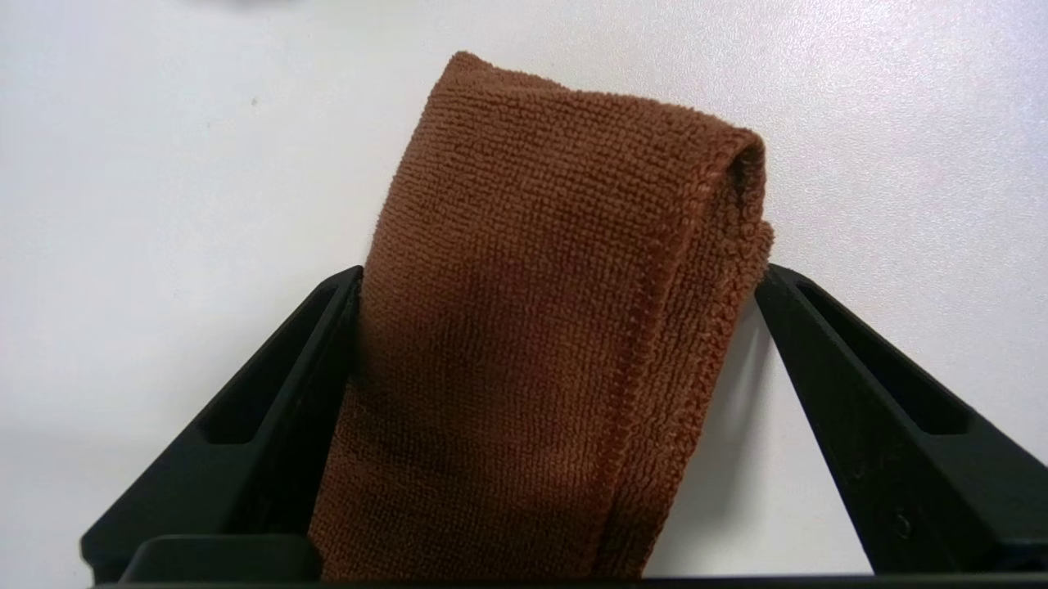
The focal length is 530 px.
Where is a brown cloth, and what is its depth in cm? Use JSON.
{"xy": [508, 436], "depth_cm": 10.0}
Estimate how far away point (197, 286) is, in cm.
16.3
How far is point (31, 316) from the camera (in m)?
0.17
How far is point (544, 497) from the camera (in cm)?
9.9
